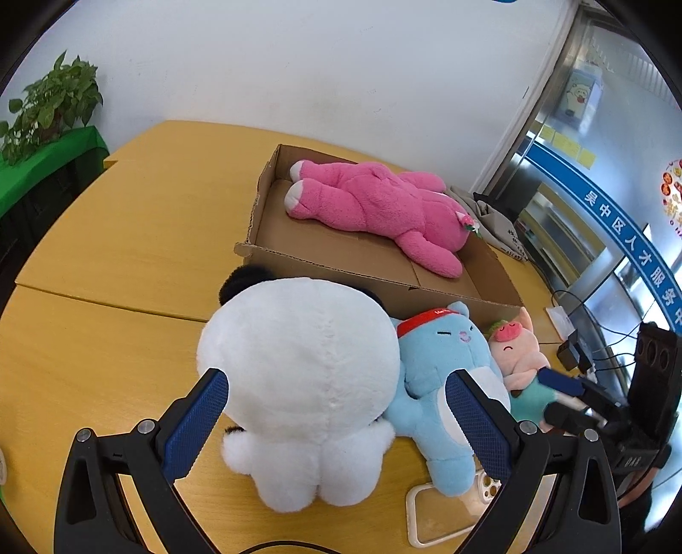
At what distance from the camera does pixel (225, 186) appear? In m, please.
Approx. 0.437 m
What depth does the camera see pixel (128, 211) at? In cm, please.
Approx. 31.3 cm
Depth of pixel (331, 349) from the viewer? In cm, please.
Approx. 16.0 cm
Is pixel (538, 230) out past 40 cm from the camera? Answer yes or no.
Yes
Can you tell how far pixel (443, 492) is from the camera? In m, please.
Approx. 0.188 m
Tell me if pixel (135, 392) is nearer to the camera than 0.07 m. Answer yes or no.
No
